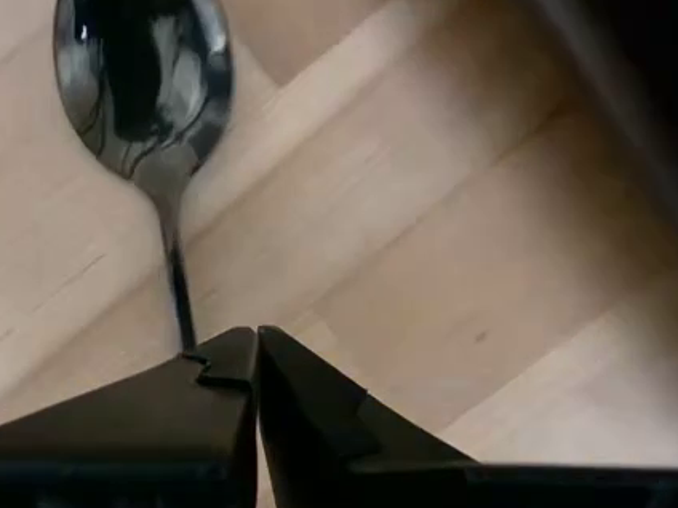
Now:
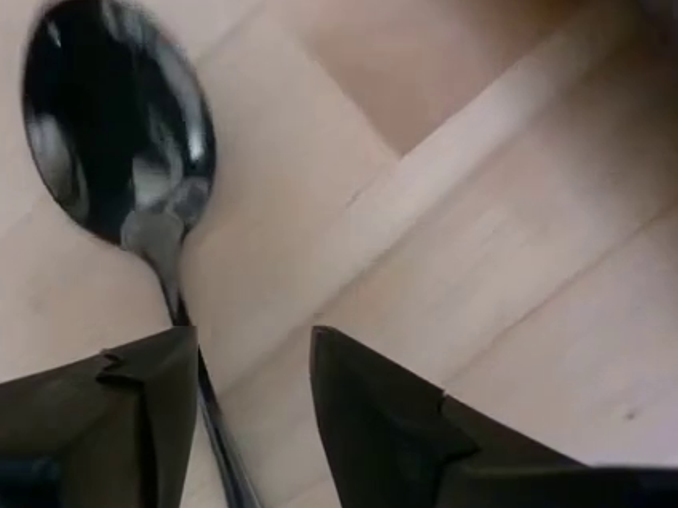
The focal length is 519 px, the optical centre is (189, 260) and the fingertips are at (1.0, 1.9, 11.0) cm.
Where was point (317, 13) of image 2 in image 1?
out of view
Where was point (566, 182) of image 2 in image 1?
[429, 117]
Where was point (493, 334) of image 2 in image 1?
[364, 256]
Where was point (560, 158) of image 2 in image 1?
[422, 96]
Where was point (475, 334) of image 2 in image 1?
[348, 255]
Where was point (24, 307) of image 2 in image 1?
out of view
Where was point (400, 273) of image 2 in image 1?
[279, 197]
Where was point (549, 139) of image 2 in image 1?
[411, 79]
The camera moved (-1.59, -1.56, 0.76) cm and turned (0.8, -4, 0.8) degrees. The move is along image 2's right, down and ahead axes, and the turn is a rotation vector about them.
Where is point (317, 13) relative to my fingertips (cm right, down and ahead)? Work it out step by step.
Same point in image 1: out of view, so can't triangulate
Depth ≈ 10.2 cm
Right of the camera = (x − centre x) × depth ÷ focal length = (317 − 189) × 10.2 ÷ 519 = 2.5 cm
Down from the camera = (y − centre y) × depth ÷ focal length = (13 − 260) × 10.2 ÷ 519 = -4.9 cm
Offset = (right, down, depth) − fingertips = (2.5, -4.9, 10.2) − (1.0, 1.9, 11.0) = (1.5, -6.8, -0.8) cm
If I closed now, would that point be between the fingertips? no
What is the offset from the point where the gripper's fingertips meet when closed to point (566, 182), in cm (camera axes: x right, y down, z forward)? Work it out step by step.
Same point in image 1: (429, 117)
Lens distortion: small
With the camera's turn undone = (429, 117) rotated by (-0.8, 4, -0.8) degrees = (471, 116)
Disparity in x = 471 − 566 = -95 px
Pixels from centre = 471 − 189 = 282 px
Depth = (focal length × move right − pixels from centre × move ahead) ÷ disparity = (519 × (-1.59) − 282 × 0.76) ÷ (-95) = (-825.21 − 214.32) ÷ (-95) = -1039.53 ÷ (-95) = 10.9 cm
Right of the camera = (x − centre x) × depth ÷ focal length = (566 − 189) × 10.9 ÷ 519 = 7.9 cm
Down from the camera = (y − centre y) × depth ÷ focal length = (182 − 260) × 10.9 ÷ 519 = -1.6 cm
Offset = (right, down, depth) − fingertips = (7.9, -1.6, 10.9) − (1.0, 1.9, 11.0) = (6.9, -3.5, -0.1) cm
If I closed now, would that point be between the fingertips? no
